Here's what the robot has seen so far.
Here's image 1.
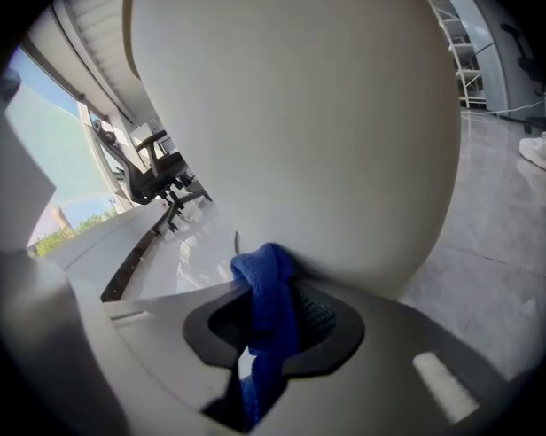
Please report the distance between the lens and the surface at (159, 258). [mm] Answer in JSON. {"estimate_mm": 547}
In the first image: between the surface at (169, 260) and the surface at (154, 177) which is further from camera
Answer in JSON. {"estimate": "surface at (154, 177)"}
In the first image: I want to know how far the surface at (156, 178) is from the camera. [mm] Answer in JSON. {"estimate_mm": 719}
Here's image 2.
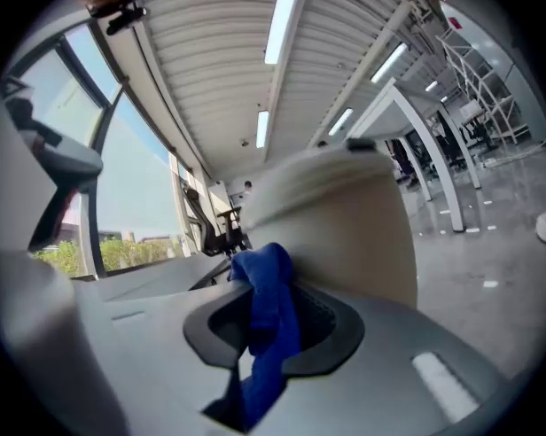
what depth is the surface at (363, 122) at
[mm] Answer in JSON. {"estimate_mm": 573}
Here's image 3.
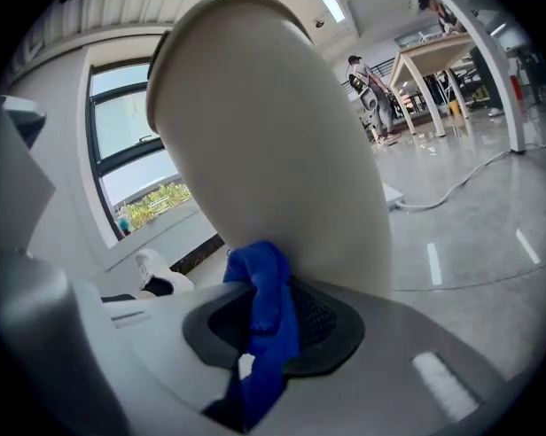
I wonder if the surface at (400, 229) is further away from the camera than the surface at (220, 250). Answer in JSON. {"estimate": false}
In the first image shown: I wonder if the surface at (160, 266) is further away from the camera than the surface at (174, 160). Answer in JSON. {"estimate": false}
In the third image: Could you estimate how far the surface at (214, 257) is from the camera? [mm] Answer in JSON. {"estimate_mm": 757}
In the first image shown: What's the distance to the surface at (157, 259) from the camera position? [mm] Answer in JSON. {"estimate_mm": 557}
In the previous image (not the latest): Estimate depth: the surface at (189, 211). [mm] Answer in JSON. {"estimate_mm": 2301}
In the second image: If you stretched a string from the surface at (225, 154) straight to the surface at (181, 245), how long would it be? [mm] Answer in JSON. {"estimate_mm": 2906}
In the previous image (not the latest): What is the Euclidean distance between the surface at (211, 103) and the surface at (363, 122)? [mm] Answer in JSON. {"estimate_mm": 2570}
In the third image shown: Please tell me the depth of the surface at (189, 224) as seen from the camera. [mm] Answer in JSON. {"estimate_mm": 765}
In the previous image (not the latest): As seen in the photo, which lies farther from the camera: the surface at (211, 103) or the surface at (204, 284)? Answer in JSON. {"estimate": "surface at (211, 103)"}
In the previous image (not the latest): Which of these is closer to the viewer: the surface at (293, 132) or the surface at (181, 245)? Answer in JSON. {"estimate": "surface at (181, 245)"}
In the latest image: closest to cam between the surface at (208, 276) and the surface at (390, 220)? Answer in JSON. {"estimate": "surface at (390, 220)"}
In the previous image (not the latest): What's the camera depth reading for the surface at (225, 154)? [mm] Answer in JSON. {"estimate_mm": 3560}
